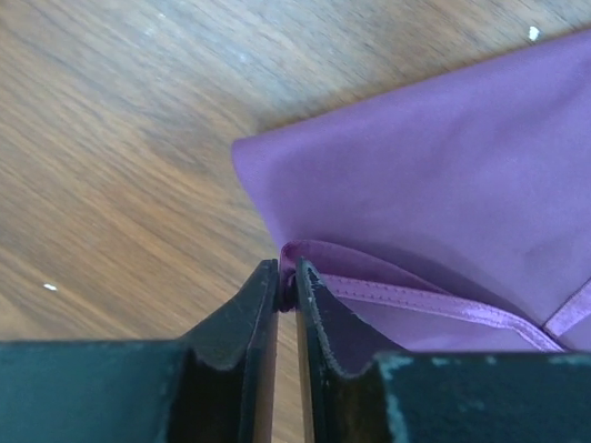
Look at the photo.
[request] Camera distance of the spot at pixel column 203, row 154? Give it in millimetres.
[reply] 197 mm from the camera.
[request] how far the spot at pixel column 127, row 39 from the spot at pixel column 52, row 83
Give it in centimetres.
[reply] roughly 5.0 cm
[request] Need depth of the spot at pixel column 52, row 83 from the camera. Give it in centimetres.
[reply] 20.3 cm, roughly.
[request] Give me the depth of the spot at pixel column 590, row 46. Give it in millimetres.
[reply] Roughly 135 mm from the viewpoint.
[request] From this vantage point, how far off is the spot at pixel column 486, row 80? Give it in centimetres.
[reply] It's about 14.5 cm away.
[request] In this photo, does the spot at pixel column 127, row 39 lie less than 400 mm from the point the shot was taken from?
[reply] Yes
